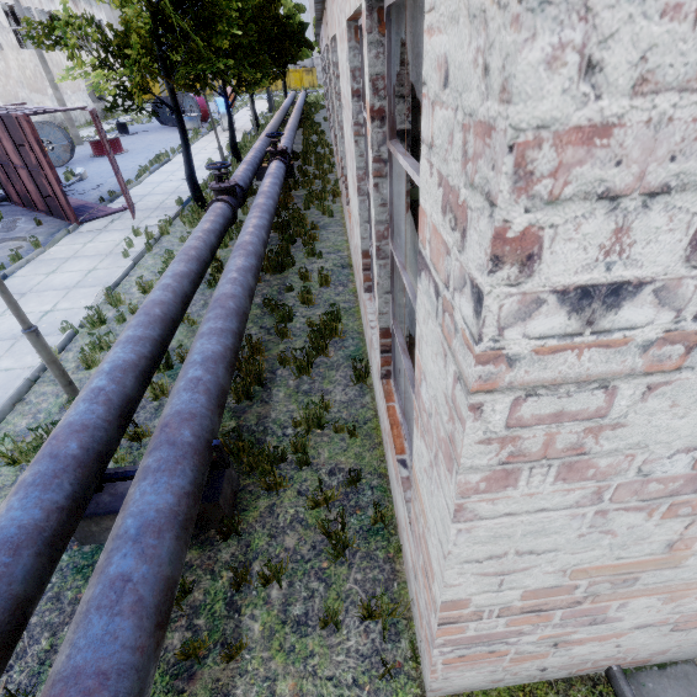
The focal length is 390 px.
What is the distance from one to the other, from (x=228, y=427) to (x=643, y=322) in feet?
17.2

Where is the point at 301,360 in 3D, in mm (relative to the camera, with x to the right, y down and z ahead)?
(-709, 182, 6058)

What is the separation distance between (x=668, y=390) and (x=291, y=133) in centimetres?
1986

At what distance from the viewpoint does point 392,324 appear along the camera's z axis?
12.6ft

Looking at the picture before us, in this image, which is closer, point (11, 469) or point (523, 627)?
point (523, 627)

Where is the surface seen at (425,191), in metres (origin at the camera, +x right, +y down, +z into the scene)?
(0.28, -0.56, 1.39)

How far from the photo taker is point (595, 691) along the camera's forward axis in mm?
2944

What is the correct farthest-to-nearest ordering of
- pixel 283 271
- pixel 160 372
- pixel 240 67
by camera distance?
pixel 240 67 > pixel 283 271 > pixel 160 372

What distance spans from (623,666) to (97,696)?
12.0 feet

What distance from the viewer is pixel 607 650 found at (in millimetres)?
2704

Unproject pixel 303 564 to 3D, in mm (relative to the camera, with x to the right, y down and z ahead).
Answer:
(-435, 2139, 3928)

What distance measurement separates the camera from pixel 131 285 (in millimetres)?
9354

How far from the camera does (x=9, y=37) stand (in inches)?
1111

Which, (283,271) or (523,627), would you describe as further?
(283,271)

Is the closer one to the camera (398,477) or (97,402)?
(398,477)

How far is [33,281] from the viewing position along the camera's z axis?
32.5ft

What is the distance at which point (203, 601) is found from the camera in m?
3.75

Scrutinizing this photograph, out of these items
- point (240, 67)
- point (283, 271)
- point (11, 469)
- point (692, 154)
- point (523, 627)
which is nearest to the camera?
point (692, 154)

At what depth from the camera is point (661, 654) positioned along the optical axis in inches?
114

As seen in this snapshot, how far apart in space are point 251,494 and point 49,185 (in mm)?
13274

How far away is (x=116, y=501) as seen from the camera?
13.5 feet

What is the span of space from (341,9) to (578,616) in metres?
6.03

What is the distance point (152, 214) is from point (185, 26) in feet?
19.9
